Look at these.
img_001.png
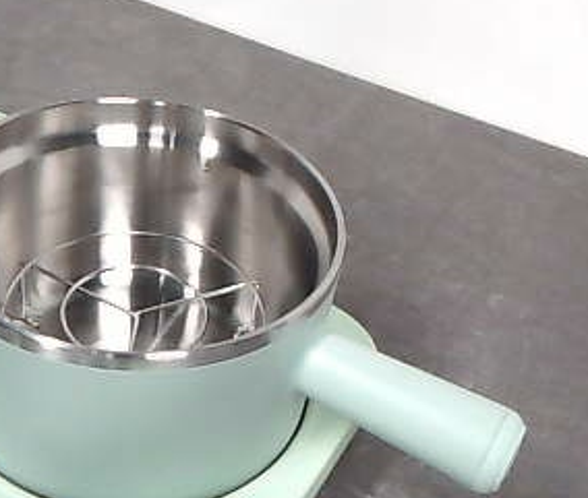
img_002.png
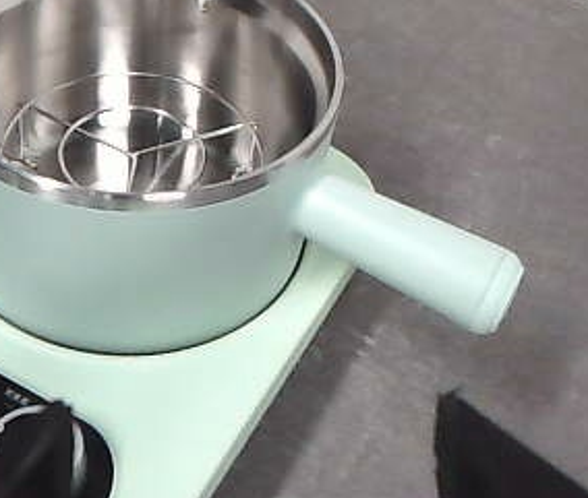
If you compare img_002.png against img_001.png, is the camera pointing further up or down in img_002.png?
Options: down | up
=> down
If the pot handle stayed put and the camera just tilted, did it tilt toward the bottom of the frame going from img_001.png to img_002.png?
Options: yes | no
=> yes
